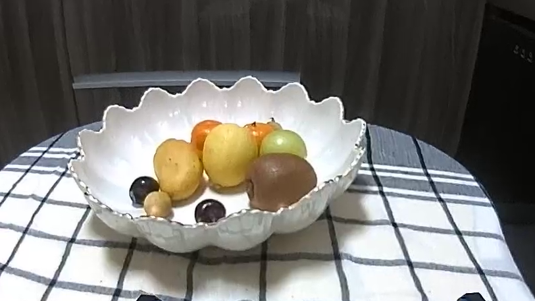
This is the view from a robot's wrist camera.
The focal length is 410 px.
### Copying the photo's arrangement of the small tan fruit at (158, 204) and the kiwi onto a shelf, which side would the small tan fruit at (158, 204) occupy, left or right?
left

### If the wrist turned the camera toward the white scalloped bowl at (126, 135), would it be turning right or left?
left

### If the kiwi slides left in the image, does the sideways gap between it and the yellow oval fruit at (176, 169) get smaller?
yes

